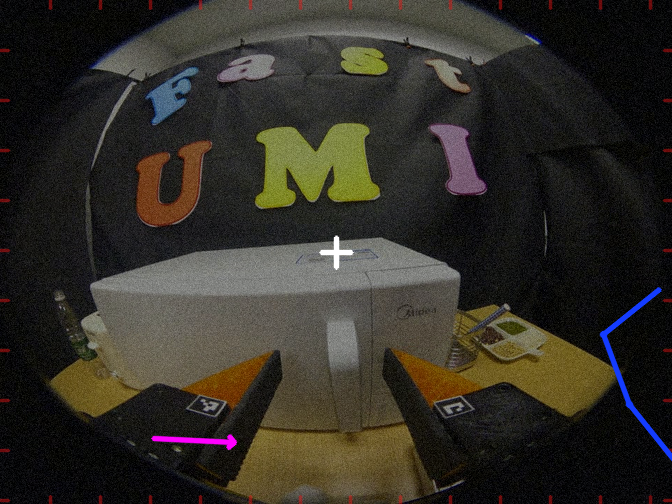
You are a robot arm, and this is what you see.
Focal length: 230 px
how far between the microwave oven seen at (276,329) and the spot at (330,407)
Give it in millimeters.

101 millimetres

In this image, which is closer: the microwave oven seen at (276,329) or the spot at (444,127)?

the microwave oven seen at (276,329)

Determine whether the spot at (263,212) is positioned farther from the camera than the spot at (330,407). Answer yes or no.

yes

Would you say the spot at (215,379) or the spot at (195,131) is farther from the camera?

the spot at (195,131)

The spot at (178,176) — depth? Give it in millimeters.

521 millimetres

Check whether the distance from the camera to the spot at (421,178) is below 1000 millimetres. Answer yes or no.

yes

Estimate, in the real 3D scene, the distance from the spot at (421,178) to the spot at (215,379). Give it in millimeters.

677 millimetres

